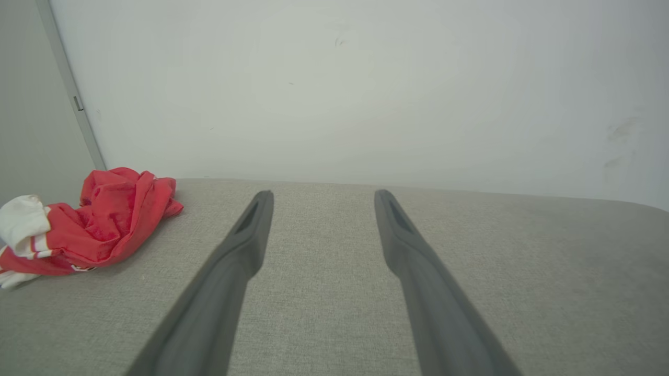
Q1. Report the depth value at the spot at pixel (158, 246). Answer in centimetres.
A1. 31.3

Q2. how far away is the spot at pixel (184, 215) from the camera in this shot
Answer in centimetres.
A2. 37.2

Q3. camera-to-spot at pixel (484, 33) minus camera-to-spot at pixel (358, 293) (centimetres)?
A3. 29.1

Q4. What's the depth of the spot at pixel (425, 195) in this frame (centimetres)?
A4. 46.9

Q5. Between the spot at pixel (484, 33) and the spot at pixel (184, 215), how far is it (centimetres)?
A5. 68.8

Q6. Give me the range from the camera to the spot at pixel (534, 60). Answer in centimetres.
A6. 56.7

